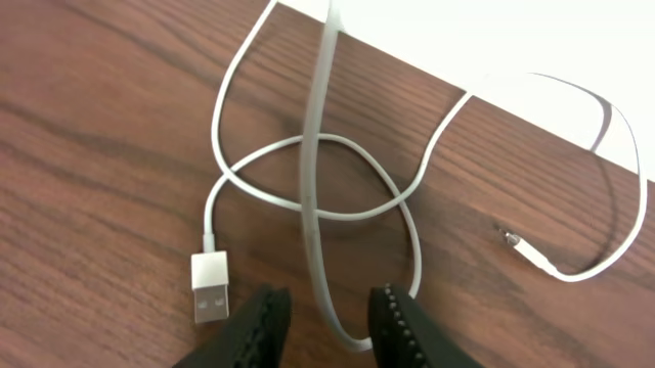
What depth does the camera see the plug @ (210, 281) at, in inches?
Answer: Roughly 5.3 in from the viewpoint.
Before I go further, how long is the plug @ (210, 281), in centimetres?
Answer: That's around 2.6 cm.
